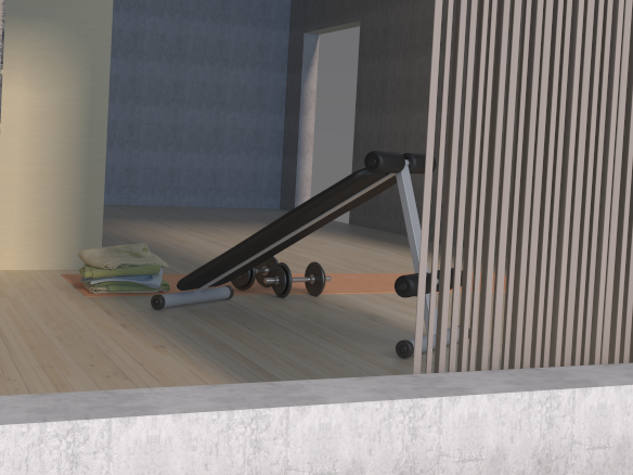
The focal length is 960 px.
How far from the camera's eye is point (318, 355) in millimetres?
3507

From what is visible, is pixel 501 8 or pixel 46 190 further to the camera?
pixel 46 190

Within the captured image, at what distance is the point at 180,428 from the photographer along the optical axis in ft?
5.68

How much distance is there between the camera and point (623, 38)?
231 cm

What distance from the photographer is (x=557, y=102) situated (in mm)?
2291

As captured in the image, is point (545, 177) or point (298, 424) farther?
point (545, 177)

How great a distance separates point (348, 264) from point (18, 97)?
2.36 metres

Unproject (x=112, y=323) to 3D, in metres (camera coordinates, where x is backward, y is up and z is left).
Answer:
(-3.87, -0.34, 0.82)

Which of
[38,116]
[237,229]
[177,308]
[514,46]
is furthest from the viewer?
[237,229]

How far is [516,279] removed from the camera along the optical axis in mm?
2291

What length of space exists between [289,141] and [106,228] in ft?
12.4

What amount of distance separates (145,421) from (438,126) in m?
6.77

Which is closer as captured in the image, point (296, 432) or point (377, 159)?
point (296, 432)

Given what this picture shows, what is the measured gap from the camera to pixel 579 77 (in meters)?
2.33

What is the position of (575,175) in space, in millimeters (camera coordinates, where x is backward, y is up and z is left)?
(-2317, 151, -624)

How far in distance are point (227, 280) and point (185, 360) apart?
1.17 m

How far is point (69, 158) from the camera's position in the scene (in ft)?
17.3

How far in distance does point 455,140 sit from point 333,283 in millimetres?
3255

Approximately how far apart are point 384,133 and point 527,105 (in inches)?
271

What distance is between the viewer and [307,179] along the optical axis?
36.4 ft

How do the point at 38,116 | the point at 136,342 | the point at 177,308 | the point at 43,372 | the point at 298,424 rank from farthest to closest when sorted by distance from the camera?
the point at 38,116 → the point at 177,308 → the point at 136,342 → the point at 43,372 → the point at 298,424

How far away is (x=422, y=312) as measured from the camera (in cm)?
215

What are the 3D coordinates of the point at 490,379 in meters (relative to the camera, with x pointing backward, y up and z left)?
(-2.13, -0.31, -0.38)
